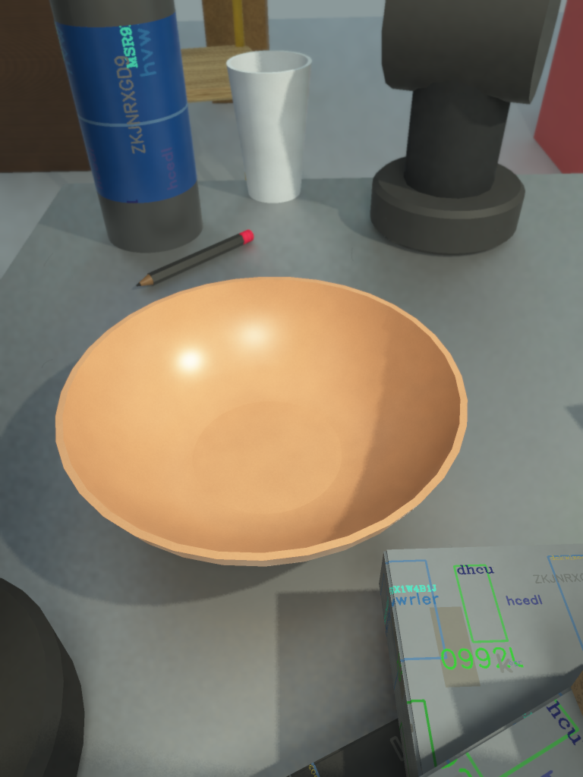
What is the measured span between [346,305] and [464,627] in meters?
0.18

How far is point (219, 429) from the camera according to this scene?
0.31 meters

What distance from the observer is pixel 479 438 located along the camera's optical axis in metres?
0.31

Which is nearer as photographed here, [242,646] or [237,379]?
[242,646]

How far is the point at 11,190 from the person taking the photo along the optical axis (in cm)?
217.3

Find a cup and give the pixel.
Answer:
(271, 120)

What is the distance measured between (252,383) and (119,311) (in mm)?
123

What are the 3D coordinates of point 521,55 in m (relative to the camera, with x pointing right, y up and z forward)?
(0.136, 0.196, 0.356)

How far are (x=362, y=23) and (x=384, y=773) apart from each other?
4595mm

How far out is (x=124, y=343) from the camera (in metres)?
0.31

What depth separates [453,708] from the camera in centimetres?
17.1

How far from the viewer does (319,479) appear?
0.944ft

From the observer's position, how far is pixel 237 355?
13.33 inches

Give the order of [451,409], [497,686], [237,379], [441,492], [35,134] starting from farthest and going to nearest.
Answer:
1. [35,134]
2. [237,379]
3. [441,492]
4. [451,409]
5. [497,686]

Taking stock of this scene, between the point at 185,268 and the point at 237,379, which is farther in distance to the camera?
the point at 185,268

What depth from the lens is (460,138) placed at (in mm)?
410

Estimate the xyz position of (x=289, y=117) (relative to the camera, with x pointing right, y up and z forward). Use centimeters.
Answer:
(-0.1, 21.0, 46.7)

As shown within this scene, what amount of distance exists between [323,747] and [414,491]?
0.10m
